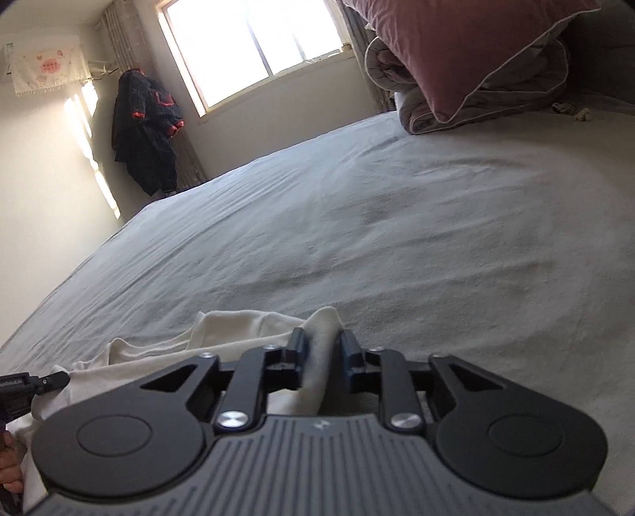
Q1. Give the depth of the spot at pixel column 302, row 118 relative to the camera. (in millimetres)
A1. 2160 millimetres.

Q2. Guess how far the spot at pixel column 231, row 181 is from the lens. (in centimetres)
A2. 103.3 centimetres.

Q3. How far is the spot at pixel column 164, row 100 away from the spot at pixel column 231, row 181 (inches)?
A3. 69.4 inches.

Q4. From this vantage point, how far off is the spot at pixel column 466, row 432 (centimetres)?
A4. 4.8 centimetres.

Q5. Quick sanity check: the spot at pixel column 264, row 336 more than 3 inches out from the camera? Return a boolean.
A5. True

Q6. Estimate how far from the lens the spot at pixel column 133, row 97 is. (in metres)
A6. 1.789 metres.

